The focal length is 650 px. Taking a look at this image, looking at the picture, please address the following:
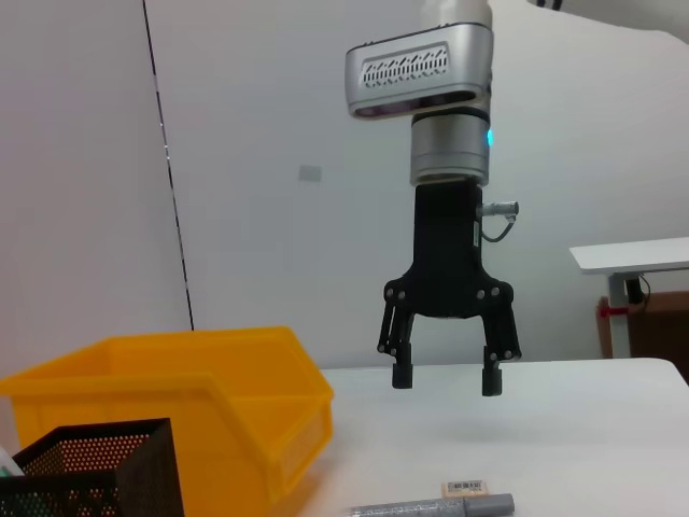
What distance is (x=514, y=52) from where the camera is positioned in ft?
7.49

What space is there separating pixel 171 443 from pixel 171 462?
0.41 inches

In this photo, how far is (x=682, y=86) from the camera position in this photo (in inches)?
85.97

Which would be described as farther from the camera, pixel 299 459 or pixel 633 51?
pixel 633 51

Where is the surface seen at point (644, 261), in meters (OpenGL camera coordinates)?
(0.837, 0.000, -1.806)

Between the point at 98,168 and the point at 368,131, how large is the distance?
0.32 m

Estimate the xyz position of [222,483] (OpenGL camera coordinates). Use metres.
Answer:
(-0.076, -0.147, -0.437)

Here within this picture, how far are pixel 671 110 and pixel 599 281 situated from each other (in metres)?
0.62

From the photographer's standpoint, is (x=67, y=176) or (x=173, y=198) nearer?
(x=67, y=176)

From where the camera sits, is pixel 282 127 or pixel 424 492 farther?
pixel 282 127

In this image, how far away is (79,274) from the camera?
696mm

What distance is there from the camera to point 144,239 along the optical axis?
814 mm

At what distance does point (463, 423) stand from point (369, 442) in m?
0.09

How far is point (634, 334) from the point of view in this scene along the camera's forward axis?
6.539 ft

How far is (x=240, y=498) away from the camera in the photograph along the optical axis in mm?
434

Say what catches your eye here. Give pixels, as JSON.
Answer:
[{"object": "knife", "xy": [431, 506]}]

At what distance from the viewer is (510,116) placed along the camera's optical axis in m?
2.32

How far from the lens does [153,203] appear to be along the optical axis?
2.754 feet
